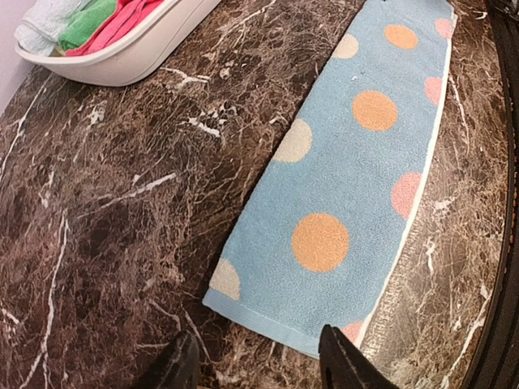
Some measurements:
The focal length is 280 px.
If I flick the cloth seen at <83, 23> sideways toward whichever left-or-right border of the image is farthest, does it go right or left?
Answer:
right
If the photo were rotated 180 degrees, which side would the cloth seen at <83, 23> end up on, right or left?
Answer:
right
